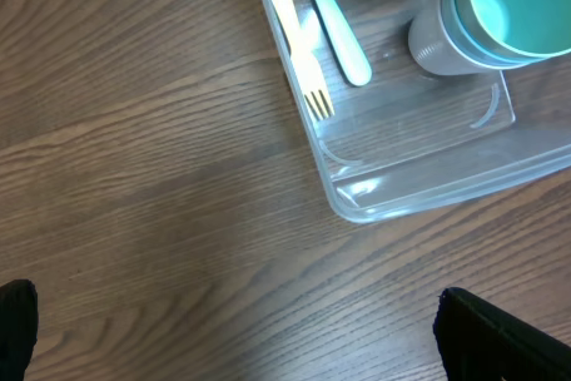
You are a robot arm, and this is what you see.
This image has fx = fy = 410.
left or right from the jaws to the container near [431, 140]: Right.
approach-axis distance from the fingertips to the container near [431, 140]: 22.5 centimetres.
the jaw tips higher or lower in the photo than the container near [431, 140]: Lower.
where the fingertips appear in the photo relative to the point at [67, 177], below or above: Below.
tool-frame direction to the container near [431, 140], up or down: Down.
